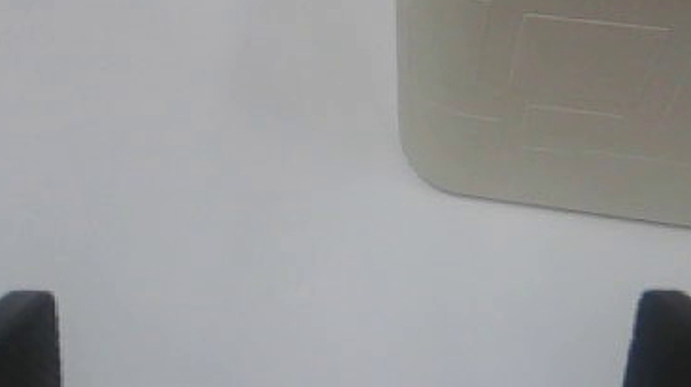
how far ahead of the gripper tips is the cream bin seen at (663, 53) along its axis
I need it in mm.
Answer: 200 millimetres
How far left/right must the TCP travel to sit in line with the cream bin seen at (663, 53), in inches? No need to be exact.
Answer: Right: 4 inches
